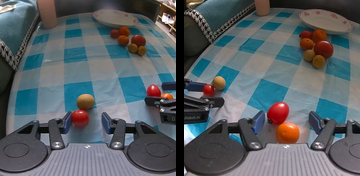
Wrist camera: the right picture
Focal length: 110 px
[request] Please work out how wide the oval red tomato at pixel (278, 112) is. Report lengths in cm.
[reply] Best guess: 2.9 cm.
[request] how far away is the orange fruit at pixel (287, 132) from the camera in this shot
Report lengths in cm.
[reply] 12.3 cm or so.
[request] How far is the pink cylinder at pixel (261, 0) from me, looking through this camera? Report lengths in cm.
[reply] Maybe 30.0 cm.
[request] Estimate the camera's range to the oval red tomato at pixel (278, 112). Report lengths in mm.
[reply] Roughly 142 mm.
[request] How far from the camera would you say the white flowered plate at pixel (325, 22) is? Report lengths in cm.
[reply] About 31.1 cm from the camera.
